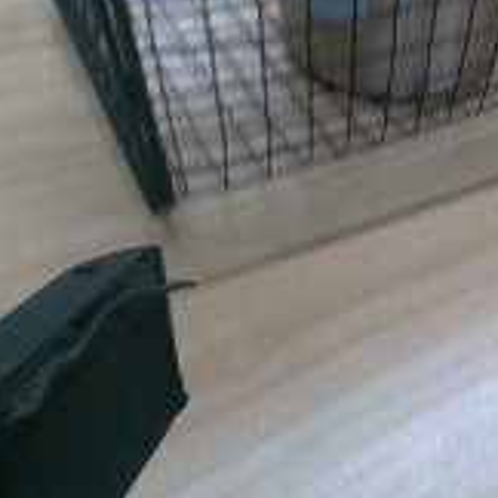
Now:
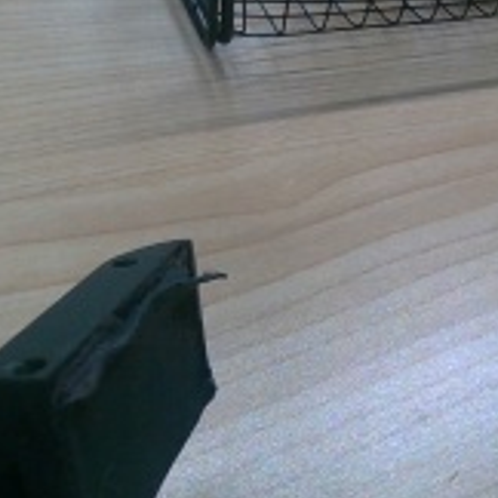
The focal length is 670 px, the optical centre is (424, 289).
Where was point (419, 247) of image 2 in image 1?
[378, 401]
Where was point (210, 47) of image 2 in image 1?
[156, 210]
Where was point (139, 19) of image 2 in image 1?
[90, 192]
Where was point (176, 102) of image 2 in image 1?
hidden
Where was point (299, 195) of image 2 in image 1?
[251, 361]
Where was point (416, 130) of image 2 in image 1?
[371, 266]
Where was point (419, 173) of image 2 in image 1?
[376, 315]
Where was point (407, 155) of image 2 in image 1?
[362, 296]
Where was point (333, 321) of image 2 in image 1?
out of view
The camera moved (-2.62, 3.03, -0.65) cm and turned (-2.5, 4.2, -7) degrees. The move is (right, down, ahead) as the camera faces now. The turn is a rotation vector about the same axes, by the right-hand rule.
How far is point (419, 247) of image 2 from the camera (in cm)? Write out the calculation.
Same point in image 1: (378, 401)
Lens distortion: small
Without the rotation = (378, 401) rotated by (2.5, -4.2, 7) degrees = (317, 363)
Parallax in y = 363 - 247 = 116 px
Pixels from centre = 363 - 289 = 74 px
Depth = (focal length * move down - pixels from centre * move ahead) / parallax = (670 * 3.03 - 74 * (-0.65)) / 116 = (2030.1 - (-48.1)) / 116 = 2078.2 / 116 = 17.9 cm
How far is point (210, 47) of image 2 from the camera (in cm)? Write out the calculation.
Same point in image 1: (156, 210)
Lens distortion: small
Without the rotation = (156, 210) rotated by (2.5, -4.2, 7) degrees = (109, 141)
Parallax in x = 109 - 210 = -101 px
Pixels from centre = 109 - 424 = -315 px
Depth = (focal length * move right - pixels from centre * move ahead) / parallax = (670 * (-2.62) - (-315) * (-0.65)) / (-101) = (-1755.4 - 204.75) / (-101) = -1960.15 / (-101) = 19.4 cm
